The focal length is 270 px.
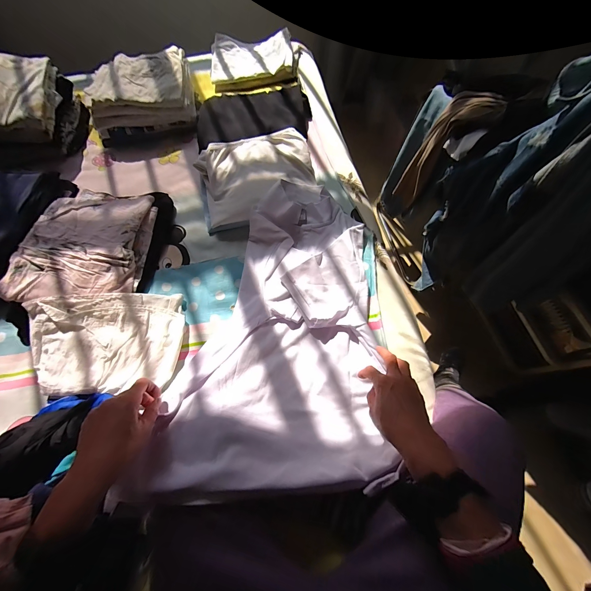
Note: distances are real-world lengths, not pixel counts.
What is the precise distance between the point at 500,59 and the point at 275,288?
1145mm

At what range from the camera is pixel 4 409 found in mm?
545

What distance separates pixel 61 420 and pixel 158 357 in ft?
0.59

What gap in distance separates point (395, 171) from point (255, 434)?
1.03 meters

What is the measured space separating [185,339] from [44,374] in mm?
286

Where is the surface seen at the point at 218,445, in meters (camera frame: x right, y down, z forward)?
(-0.114, 0.222, 0.395)

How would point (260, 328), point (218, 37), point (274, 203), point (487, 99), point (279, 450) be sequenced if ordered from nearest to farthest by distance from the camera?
point (279, 450) → point (260, 328) → point (274, 203) → point (487, 99) → point (218, 37)

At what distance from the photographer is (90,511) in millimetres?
295

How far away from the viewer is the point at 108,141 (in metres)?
0.83

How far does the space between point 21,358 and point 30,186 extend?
44.4cm

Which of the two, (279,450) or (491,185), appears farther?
(491,185)

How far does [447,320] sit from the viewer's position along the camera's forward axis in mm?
1036

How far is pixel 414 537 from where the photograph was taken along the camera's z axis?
0.33 meters

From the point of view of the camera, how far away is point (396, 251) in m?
1.28

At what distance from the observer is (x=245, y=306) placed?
1.925ft

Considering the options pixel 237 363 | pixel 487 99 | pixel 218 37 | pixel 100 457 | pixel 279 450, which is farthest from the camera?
pixel 218 37

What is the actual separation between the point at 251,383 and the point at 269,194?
42.0cm

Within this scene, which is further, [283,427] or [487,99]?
[487,99]

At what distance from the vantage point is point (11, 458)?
426 millimetres

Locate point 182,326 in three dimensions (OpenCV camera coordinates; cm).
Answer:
(-25.3, 7.0, 59.8)

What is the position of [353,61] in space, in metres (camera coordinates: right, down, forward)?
(0.338, -1.355, 1.550)

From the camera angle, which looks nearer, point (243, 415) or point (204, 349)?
point (243, 415)

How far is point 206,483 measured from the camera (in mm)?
367
